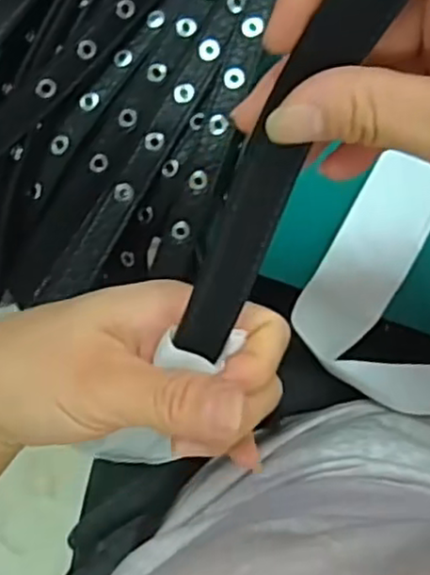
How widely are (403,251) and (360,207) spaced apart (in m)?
0.04

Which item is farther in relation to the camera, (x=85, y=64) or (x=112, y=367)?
(x=85, y=64)

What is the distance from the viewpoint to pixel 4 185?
37.5 cm

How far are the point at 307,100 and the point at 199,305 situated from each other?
0.09m

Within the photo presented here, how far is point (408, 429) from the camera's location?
0.43 metres

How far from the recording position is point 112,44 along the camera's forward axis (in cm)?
35.4

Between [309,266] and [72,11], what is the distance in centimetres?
19.3

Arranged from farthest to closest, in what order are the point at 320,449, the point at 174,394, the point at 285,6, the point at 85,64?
the point at 320,449, the point at 85,64, the point at 174,394, the point at 285,6

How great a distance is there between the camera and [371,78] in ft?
0.56

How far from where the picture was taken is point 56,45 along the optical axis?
13.82 inches

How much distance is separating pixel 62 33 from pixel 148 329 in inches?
7.53

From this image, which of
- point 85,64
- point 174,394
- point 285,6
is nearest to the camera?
point 285,6

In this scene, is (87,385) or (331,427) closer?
(87,385)

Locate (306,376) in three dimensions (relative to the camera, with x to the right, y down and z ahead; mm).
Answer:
(57, 54, 426)

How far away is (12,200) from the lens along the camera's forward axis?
37.7 cm

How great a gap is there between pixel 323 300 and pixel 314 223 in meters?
0.04

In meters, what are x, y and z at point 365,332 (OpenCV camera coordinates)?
(0.089, 0.025, 0.397)

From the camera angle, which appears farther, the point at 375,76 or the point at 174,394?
the point at 174,394

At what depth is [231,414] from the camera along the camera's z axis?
22.0 cm

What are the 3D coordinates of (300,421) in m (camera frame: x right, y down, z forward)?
(0.058, 0.087, 0.460)

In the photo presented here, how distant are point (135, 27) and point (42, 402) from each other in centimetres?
21.5

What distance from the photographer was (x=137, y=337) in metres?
0.25

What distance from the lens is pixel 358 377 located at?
1.414ft
